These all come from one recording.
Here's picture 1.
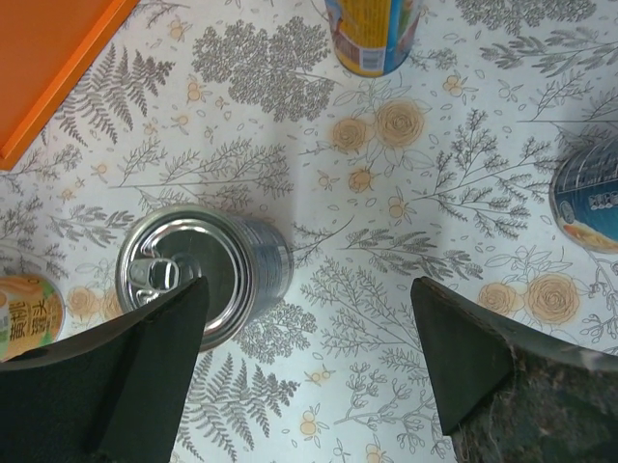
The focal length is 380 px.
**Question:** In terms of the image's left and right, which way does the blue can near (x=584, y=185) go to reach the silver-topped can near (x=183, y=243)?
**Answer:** left

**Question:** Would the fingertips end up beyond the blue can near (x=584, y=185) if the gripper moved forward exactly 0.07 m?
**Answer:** no

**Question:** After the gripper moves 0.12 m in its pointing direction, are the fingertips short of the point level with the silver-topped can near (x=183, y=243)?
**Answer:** no

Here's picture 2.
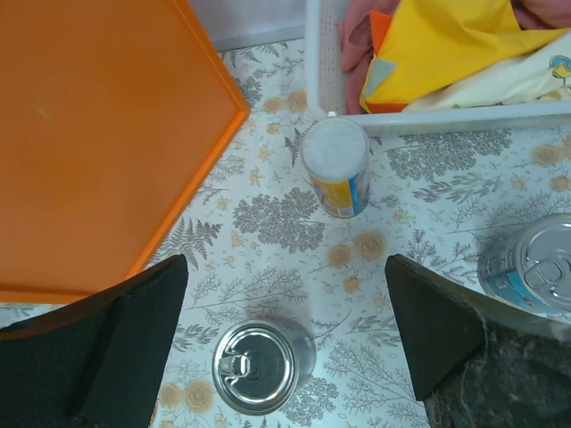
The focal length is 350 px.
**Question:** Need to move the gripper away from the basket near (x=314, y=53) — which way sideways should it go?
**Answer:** left

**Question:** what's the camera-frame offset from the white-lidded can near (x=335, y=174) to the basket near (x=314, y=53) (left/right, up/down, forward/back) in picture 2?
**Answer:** left by 0.012 m, then up by 0.152 m, then forward by 0.086 m

